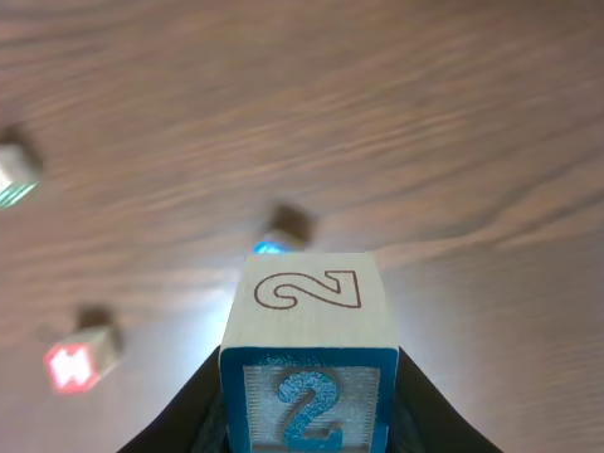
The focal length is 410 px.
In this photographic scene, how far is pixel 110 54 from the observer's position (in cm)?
26.6

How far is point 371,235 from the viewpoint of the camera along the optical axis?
0.875 ft

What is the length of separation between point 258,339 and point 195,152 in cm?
22.4

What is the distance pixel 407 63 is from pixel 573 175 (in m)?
0.120

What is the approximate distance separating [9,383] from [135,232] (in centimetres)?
18.0

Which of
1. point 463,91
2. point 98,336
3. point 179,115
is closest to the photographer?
point 463,91

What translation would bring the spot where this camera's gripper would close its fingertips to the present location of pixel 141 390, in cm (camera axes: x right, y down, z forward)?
(-12.4, 9.3, 22.1)

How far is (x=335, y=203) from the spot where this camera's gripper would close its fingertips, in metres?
0.179

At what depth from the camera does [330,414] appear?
7.2 cm

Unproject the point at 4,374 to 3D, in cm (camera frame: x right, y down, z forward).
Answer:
(-24.4, 12.1, 33.1)

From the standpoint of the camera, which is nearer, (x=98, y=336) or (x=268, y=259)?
(x=268, y=259)

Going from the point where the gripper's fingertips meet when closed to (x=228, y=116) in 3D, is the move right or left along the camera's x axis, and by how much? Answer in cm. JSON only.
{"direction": "left", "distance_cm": 4.7}

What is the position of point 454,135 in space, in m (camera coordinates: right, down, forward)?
(0.093, -0.055, 0.247)

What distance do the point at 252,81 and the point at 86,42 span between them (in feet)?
0.379

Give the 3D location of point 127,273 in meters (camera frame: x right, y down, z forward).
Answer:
(-0.127, 0.034, 0.297)

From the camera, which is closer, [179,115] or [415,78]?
[415,78]

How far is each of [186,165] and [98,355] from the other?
151 millimetres

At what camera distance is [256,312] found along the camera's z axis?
7.5cm

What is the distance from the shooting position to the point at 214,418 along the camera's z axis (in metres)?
0.068

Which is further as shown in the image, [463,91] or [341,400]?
[463,91]

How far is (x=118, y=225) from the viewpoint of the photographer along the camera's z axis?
0.290 metres

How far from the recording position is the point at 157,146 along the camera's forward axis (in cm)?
27.5

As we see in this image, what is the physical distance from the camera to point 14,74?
27.8 centimetres

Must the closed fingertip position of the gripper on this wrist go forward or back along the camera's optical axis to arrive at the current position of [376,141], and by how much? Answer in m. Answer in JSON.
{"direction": "forward", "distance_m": 0.160}

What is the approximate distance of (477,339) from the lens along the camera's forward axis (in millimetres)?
270

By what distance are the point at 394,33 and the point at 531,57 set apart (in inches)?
3.14

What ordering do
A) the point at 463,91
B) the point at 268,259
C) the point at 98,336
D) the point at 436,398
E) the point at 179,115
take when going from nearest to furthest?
the point at 436,398, the point at 268,259, the point at 463,91, the point at 179,115, the point at 98,336
